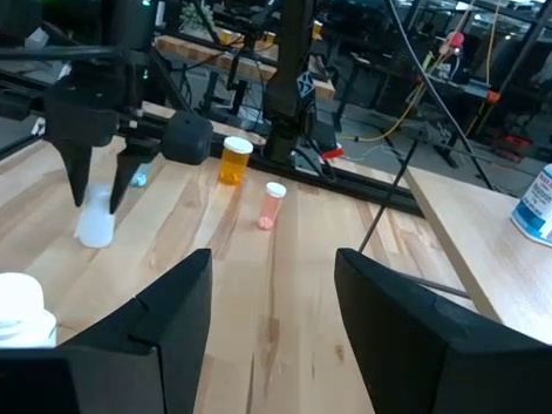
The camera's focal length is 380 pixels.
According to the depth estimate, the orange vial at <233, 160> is 59.2 cm from the camera.
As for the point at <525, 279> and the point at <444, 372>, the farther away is the point at <525, 279>.
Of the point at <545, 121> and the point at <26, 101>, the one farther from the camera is the point at <545, 121>.
